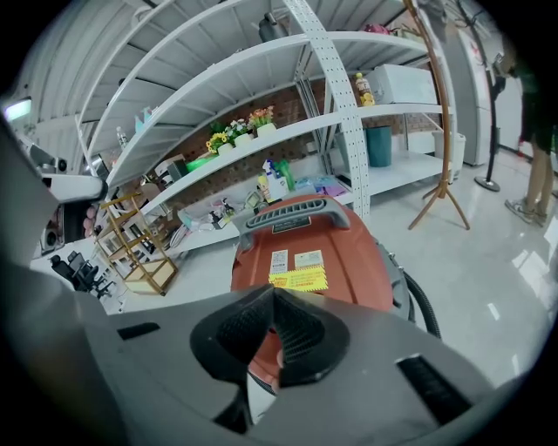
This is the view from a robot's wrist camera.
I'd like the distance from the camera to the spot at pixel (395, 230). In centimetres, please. 56.6 centimetres
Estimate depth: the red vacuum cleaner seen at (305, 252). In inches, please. 5.9 inches
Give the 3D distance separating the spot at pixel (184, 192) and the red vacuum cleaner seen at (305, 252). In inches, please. 67.5 inches
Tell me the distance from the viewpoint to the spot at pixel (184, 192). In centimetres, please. 137.6 centimetres
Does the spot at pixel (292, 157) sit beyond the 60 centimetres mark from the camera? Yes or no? yes
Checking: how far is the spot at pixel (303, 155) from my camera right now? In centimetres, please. 115.0 centimetres
